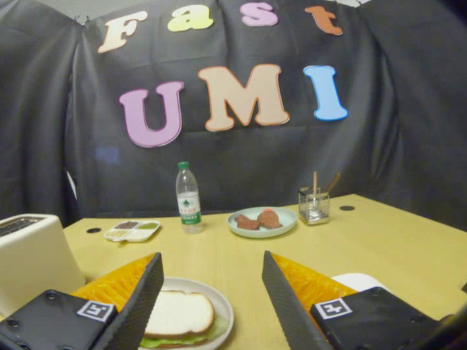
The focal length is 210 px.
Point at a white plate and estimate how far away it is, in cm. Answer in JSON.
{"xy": [285, 213], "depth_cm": 64.0}
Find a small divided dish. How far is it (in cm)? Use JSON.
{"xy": [135, 230], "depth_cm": 61.9}
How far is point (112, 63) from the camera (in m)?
0.86
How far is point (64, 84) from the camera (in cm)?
78.1
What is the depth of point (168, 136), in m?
0.90
